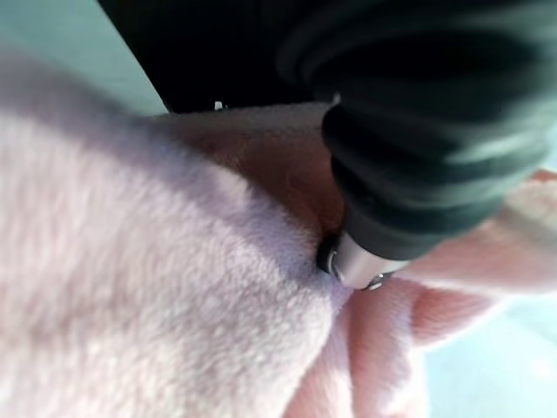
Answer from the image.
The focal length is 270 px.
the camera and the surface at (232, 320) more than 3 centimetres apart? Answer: Yes.
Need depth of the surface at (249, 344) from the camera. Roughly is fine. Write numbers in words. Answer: Eight centimetres.
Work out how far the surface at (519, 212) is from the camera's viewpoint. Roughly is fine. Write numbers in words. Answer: Eight centimetres.
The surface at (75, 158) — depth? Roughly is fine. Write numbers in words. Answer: Six centimetres.
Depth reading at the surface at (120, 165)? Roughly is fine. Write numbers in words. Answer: Seven centimetres.
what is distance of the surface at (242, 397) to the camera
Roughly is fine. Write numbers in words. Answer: Eight centimetres.
